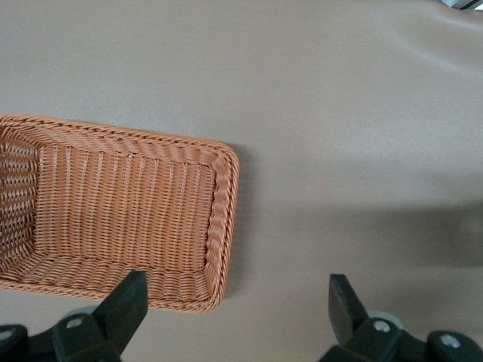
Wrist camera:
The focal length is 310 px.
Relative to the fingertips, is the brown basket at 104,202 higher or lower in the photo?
Higher.
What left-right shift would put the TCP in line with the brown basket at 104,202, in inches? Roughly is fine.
9 in left.
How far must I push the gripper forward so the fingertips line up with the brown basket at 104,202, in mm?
About 318 mm.
